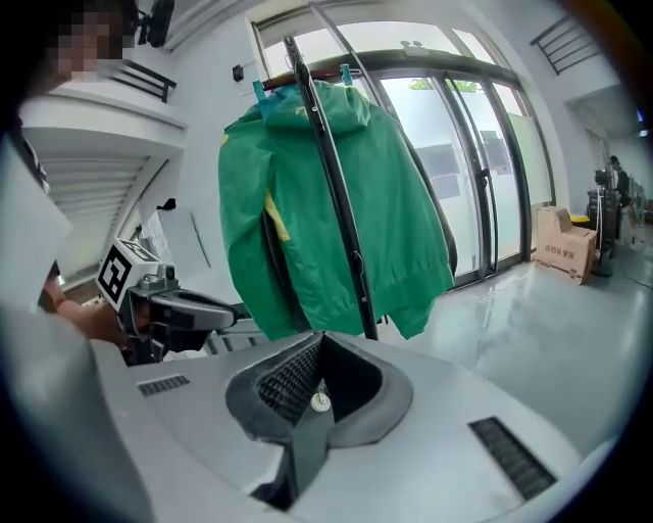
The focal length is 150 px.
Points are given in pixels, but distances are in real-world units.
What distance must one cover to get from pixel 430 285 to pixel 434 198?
0.256 meters

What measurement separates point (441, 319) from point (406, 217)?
1.306m

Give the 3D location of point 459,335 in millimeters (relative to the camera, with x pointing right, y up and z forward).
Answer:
(1022, -591, 886)

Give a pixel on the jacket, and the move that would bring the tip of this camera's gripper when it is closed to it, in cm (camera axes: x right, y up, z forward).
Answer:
(316, 215), offset (-1.4, 15.0, 22.8)

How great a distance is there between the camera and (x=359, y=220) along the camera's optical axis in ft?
1.076

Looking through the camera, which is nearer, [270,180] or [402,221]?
[270,180]

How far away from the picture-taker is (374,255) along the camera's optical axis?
34.5 centimetres

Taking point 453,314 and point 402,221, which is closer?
point 402,221

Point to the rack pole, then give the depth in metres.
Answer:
(332,184), 0.205 metres

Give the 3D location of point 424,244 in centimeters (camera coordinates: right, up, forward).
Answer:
(23.9, 3.3, 33.5)

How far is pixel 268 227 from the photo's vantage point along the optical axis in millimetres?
309

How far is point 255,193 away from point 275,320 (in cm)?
31.5

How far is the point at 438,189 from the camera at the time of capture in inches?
48.54

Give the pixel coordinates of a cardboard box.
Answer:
(564,240)

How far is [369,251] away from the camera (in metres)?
0.341

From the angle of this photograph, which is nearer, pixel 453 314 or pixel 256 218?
pixel 256 218

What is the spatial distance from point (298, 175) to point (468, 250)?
6.144 feet

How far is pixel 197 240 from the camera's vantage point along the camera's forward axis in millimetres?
1298

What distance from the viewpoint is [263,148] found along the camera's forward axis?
10.73 inches

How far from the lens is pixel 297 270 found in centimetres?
31.6
